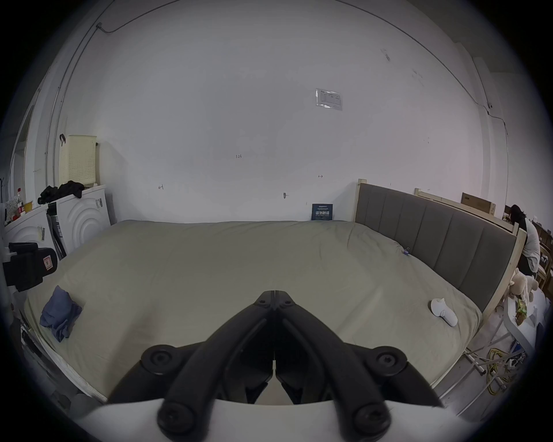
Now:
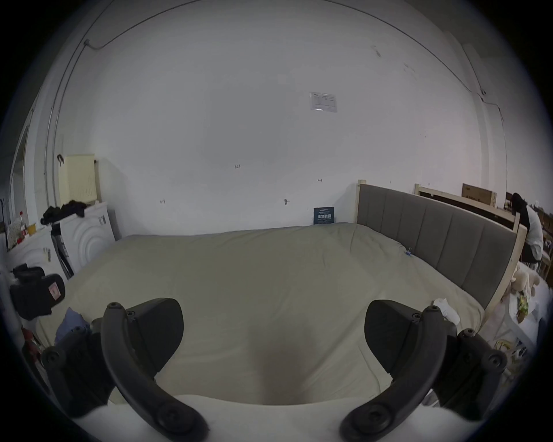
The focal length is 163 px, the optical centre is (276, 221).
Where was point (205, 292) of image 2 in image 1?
[197, 278]
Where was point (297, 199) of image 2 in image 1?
[296, 194]
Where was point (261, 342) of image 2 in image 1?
hidden
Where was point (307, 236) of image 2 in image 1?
[304, 231]
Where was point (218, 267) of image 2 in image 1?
[211, 254]
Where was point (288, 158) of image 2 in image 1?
[290, 152]
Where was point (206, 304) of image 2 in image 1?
[196, 290]
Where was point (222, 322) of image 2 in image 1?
[211, 309]
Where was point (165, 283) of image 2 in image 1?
[156, 267]
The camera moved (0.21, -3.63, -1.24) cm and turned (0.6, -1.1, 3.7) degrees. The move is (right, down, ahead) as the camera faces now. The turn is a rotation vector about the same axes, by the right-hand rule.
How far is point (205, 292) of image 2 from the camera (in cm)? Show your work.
In image 1: (197, 278)
Lens distortion: too large to triangulate
Depth by eye ≈ 53.2 cm
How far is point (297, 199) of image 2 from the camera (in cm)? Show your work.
In image 1: (296, 194)
Lens distortion: small
With the camera's turn undone = (296, 194) rotated by (-0.6, 1.1, -3.7) degrees = (297, 194)
Parallax in y = 194 - 199 = -5 px, too small to triangulate
Depth by eye ≈ 122.5 cm
